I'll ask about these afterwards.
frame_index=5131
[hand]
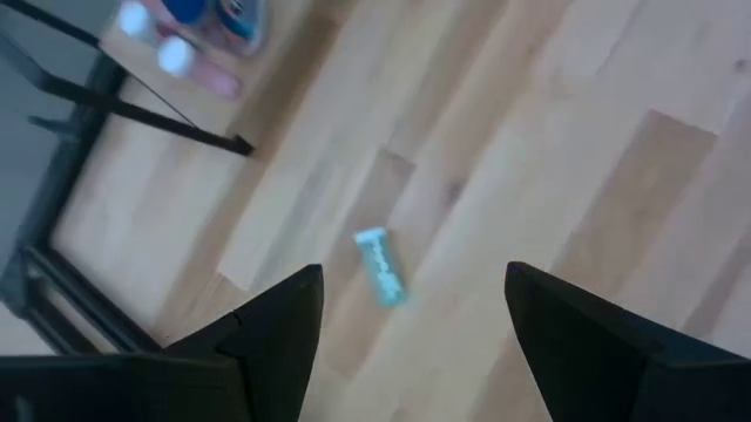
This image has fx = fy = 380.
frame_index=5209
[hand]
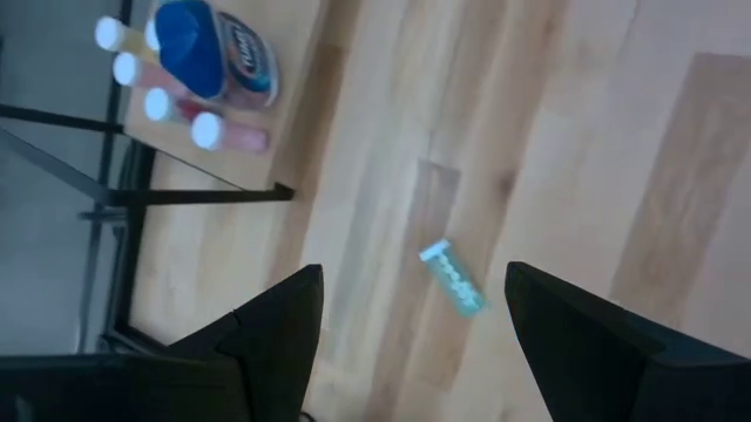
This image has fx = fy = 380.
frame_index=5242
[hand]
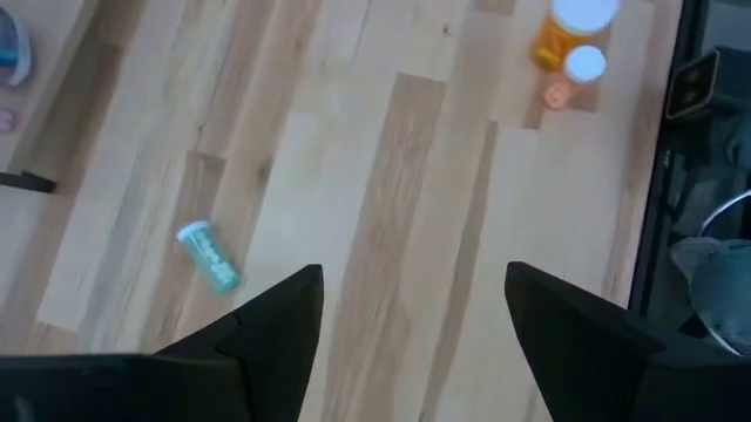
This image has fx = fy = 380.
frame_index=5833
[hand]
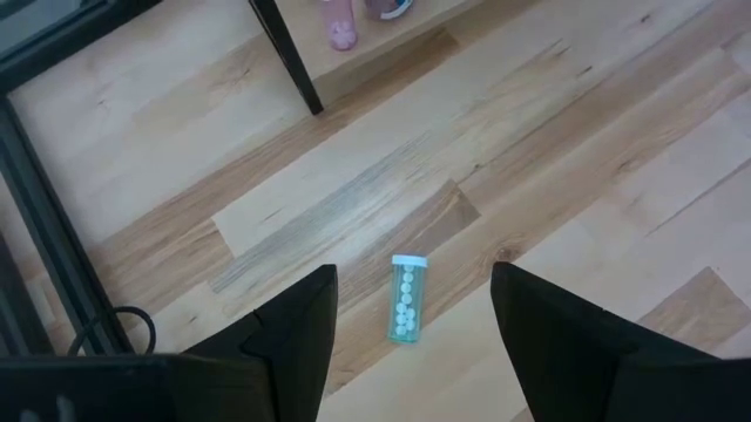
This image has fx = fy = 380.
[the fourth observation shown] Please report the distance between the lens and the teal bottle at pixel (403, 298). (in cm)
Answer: 28.4 centimeters
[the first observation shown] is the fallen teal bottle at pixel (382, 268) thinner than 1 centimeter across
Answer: no
